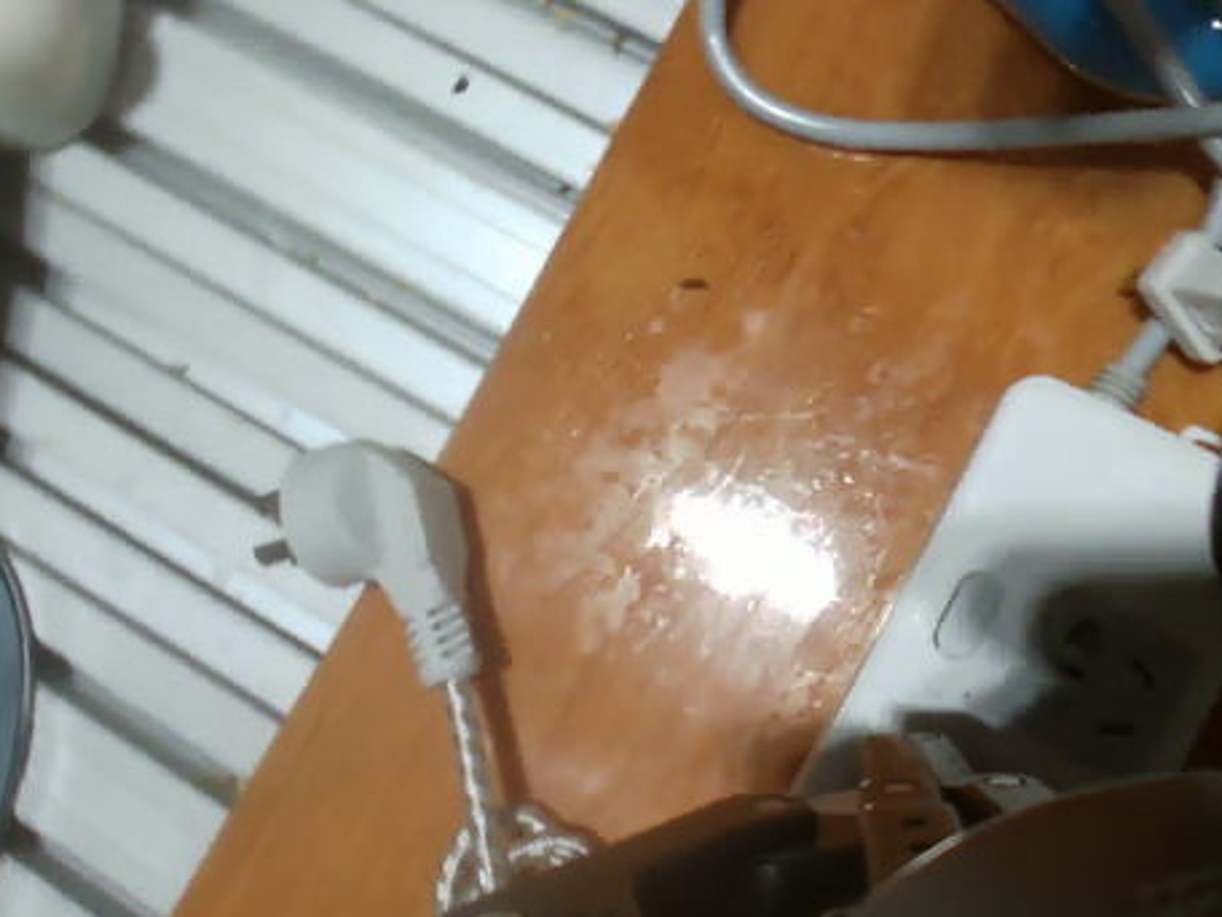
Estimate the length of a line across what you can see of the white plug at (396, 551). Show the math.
Actual size ≈ 5.4 cm
Opposite edges: (287, 469), (465, 602)
Apparent size = √((465 - 287)² + (602 - 469)²) = 222 px
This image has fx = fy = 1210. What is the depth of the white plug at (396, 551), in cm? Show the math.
Distance from the camera = focal length × actual size / apparent size = 1210 × 5.4 / 222 = 29.4 cm
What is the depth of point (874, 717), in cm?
27.1
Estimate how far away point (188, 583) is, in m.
0.333
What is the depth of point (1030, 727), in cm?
26.6
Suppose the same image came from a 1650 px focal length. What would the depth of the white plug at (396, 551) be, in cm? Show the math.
Distance from the camera = focal length × actual size / apparent size = 1650 × 5.4 / 222 = 40.1 cm
